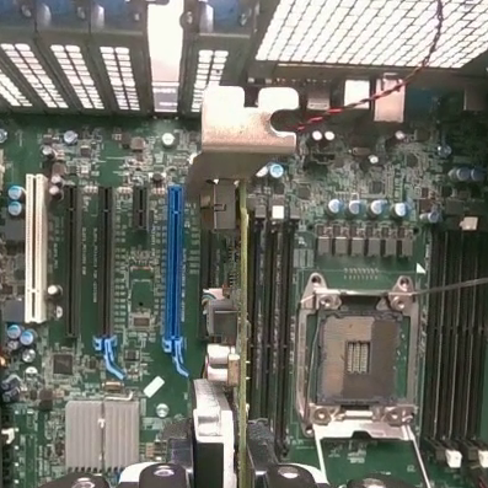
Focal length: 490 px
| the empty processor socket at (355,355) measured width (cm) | 4.8 |
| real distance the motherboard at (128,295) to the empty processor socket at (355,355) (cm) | 14.5 |
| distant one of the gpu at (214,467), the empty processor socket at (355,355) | empty processor socket |
